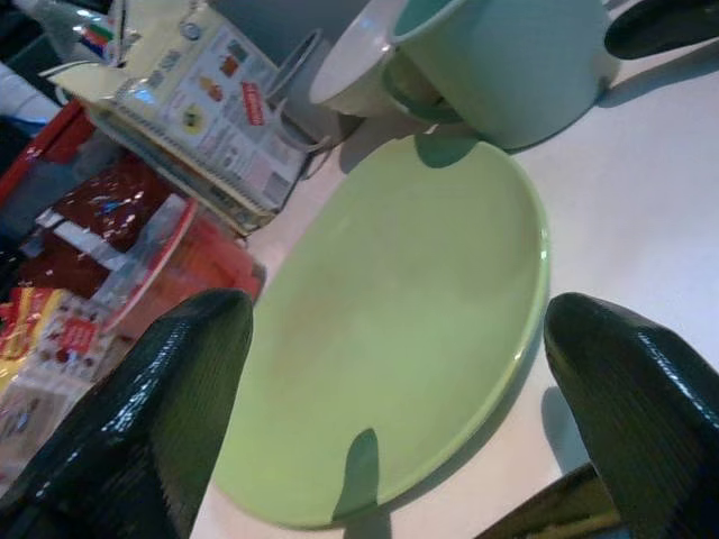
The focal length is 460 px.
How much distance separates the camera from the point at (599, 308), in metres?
0.084 m
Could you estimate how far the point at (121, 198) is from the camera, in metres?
0.423 m
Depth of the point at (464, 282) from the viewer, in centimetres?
20.4 cm
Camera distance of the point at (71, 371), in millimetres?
367 mm
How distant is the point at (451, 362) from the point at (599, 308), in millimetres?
105 mm
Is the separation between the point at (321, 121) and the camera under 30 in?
yes
